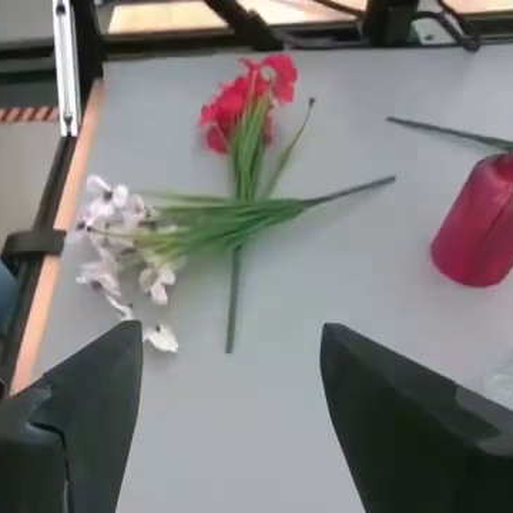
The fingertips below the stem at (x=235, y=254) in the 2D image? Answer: Yes
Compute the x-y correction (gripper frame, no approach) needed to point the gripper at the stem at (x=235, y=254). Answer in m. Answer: Right by 0.026 metres and down by 0.079 metres
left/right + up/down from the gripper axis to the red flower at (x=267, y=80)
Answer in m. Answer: Right by 0.065 metres and up by 0.061 metres
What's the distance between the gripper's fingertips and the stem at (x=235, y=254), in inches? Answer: 11.3 inches
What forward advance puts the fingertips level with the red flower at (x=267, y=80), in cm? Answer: 40.2 centimetres
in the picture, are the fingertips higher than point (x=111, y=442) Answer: Yes
